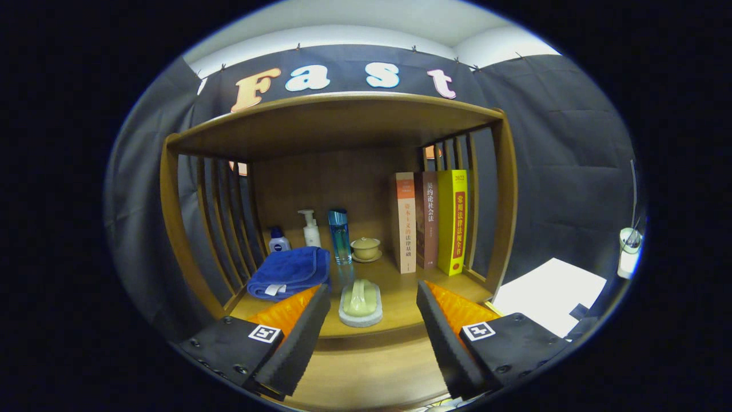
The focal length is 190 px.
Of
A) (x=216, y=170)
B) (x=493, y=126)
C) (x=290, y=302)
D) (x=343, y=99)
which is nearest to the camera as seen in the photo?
(x=290, y=302)

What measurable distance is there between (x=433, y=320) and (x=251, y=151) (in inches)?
18.06

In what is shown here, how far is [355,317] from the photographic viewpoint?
9.79 inches

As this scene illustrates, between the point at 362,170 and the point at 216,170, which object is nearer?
the point at 216,170

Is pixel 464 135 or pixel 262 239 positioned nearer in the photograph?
pixel 464 135

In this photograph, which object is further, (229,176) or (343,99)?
(229,176)

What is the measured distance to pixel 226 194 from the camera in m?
0.328

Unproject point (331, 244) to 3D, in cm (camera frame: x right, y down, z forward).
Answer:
(-11.9, 10.4, 54.6)

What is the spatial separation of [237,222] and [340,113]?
1.211 feet

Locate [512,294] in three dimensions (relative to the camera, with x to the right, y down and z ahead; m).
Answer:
(0.452, 0.297, 0.409)

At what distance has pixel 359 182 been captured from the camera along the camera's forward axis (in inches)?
21.21

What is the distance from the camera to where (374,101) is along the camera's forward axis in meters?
0.198

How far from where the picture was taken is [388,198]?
55.2 cm

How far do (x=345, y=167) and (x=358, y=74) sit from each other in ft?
2.253

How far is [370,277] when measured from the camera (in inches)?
16.53

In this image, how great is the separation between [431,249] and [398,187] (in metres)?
0.188

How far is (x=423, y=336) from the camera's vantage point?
1.034 feet

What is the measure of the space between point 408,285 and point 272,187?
0.472 m

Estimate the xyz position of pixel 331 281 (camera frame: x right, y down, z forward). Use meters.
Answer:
(-0.093, 0.184, 0.412)

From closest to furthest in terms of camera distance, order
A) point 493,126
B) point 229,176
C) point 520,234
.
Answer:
point 493,126 → point 229,176 → point 520,234

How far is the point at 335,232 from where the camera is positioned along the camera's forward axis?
0.492 m

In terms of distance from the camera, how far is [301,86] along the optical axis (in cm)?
64.6

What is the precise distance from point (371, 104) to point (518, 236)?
125.1 cm
